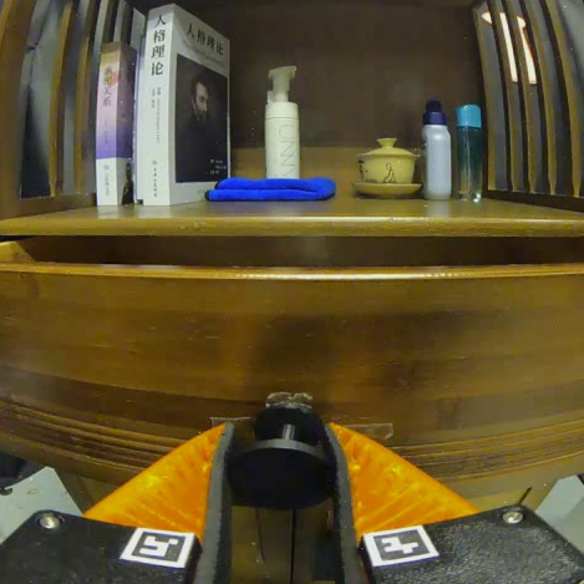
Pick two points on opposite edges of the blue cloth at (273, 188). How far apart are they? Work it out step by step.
Real span: about 14.5 cm
Edge pixels: (210, 190), (334, 188)
Span in pixels = sqrt((334 - 210)^2 + (190 - 188)^2) = 124 px
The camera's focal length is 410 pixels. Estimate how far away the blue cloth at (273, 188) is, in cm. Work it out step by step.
Distance from the camera = focal length * real span / span in pixels = 410 * 14.5 / 124 = 47.9 cm
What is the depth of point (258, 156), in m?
0.614
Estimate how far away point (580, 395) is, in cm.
15.8
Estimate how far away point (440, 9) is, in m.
0.519
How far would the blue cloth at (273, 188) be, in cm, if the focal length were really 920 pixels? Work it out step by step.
Distance from the camera = focal length * real span / span in pixels = 920 * 14.5 / 124 = 107.6 cm
